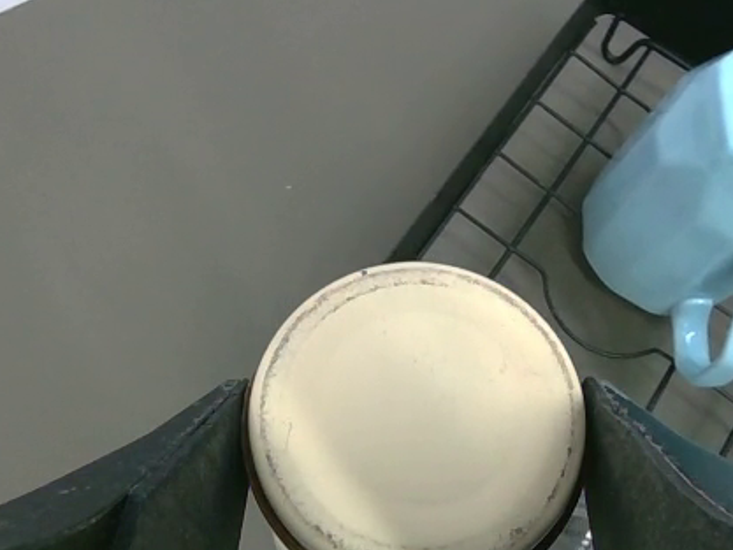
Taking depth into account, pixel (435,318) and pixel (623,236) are 17.2 centimeters apart.
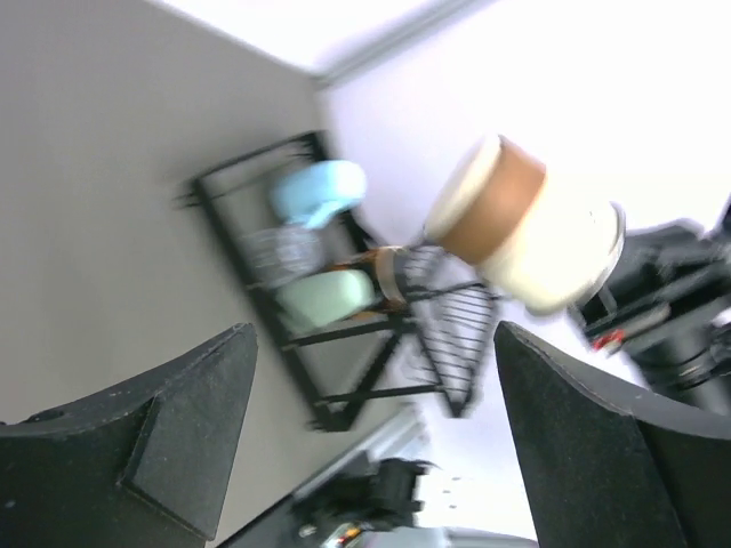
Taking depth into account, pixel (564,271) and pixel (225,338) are 16.8 centimeters apart.
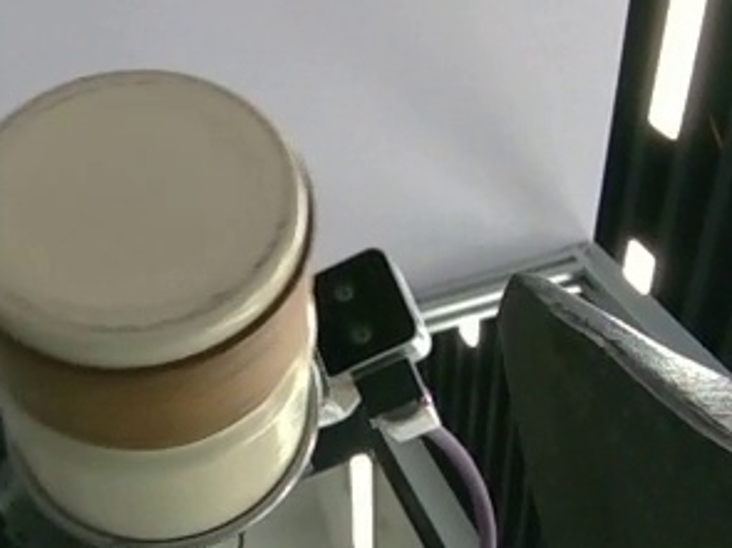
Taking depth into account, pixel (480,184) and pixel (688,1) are 182.0 centimeters apart.
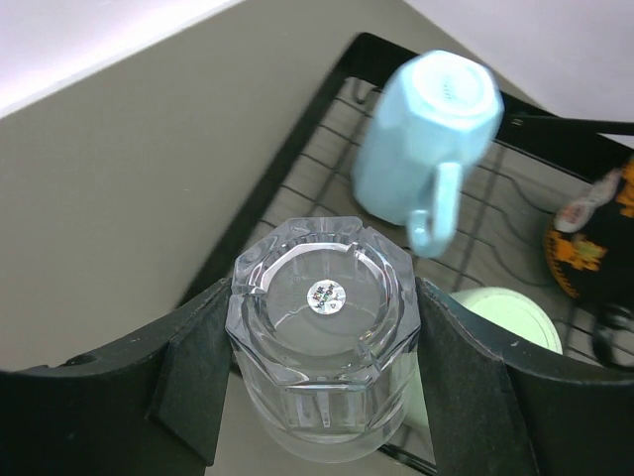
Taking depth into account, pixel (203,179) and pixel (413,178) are 18.5 centimeters apart.
